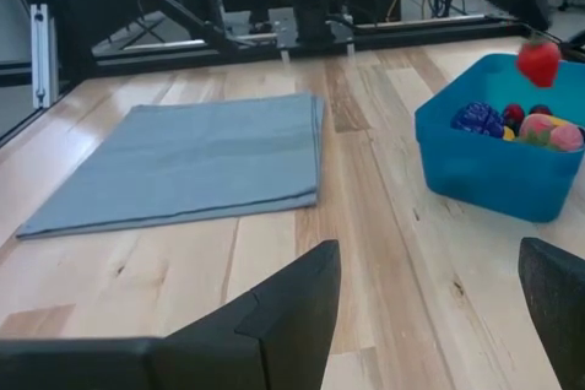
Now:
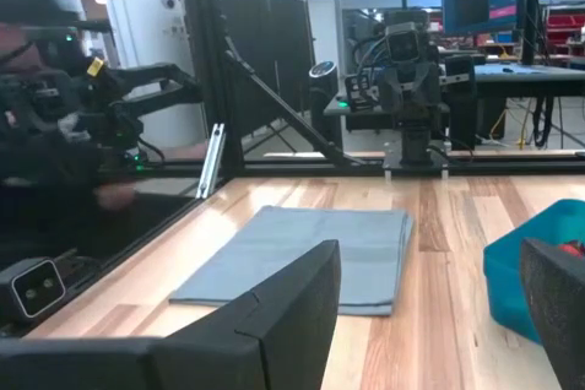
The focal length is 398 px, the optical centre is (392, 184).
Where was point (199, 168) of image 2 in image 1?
[28, 70]
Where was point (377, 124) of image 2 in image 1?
[261, 1]
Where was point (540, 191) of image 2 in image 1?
[455, 58]
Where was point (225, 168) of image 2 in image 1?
[68, 68]
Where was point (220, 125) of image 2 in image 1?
[40, 7]
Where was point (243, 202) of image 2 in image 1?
[105, 106]
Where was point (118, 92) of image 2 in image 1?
out of view
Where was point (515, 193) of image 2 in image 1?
[430, 62]
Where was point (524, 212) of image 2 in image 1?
[442, 80]
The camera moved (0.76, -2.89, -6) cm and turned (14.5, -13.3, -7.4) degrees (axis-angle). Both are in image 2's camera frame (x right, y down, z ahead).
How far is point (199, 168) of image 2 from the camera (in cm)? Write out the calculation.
In image 1: (28, 70)
Lens distortion: small
Without the rotation = (28, 70) rotated by (-14.5, 13.3, 7.4) degrees = (189, 151)
Disparity in y = 151 − 168 = -17 px
Pixels from centre = 151 − 184 = -33 px
Depth = (focal length × move down − pixels from centre × move ahead) / disparity = (398 × (-2.89) − (-33) × (-6)) / (-17) = (-1150.22 − 198) / (-17) = -1348.22 / (-17) = 79.3 cm
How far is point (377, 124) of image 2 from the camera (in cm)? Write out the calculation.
In image 1: (261, 1)
Lens distortion: small
Without the rotation = (261, 1) rotated by (-14.5, 13.3, 7.4) degrees = (379, 110)
Disparity in y = 110 − 124 = -14 px
Pixels from centre = 110 − 184 = -74 px
Depth = (focal length × move down − pixels from centre × move ahead) / disparity = (398 × (-2.89) − (-74) × (-6)) / (-14) = (-1150.22 − 444) / (-14) = -1594.22 / (-14) = 113.9 cm
